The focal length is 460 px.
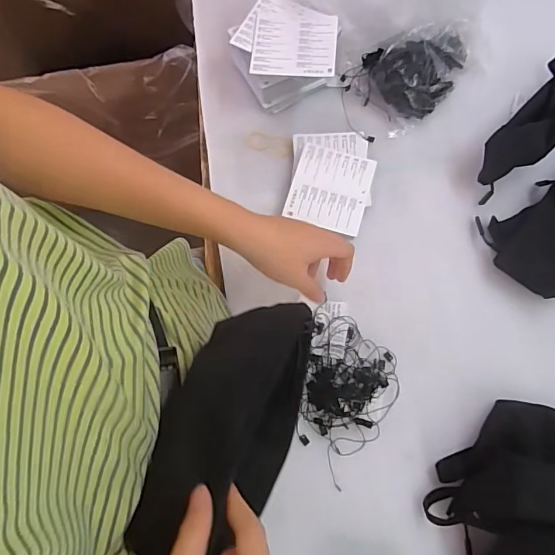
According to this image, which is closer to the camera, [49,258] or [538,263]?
[49,258]

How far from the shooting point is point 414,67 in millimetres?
534

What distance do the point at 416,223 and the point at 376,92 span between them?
179 millimetres

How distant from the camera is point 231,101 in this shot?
0.593 m

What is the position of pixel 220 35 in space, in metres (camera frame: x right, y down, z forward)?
(-0.078, -0.330, 0.605)

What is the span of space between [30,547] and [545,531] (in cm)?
41.4

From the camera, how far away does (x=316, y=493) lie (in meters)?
0.478

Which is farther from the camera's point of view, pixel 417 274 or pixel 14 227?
pixel 417 274

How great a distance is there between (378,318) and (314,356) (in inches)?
3.38

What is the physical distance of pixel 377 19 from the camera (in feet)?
1.793

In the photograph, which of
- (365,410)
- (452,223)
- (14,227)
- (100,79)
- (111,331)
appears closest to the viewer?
(14,227)

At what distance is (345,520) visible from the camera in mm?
468

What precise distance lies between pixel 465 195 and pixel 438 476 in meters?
0.321

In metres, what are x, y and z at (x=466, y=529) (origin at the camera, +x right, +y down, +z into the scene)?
(0.189, 0.250, 0.472)

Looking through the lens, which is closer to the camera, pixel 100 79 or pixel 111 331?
pixel 111 331

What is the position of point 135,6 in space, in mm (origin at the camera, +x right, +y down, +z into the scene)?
(-395, -754, 1237)

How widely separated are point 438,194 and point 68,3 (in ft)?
3.920

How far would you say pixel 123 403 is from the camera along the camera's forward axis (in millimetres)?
282

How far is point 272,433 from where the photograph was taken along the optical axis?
335 millimetres

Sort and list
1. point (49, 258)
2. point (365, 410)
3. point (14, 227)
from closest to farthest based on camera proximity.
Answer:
point (14, 227)
point (49, 258)
point (365, 410)

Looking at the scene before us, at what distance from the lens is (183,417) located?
13.43 inches

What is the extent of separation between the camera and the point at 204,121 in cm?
58.7

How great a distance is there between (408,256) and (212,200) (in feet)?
0.869
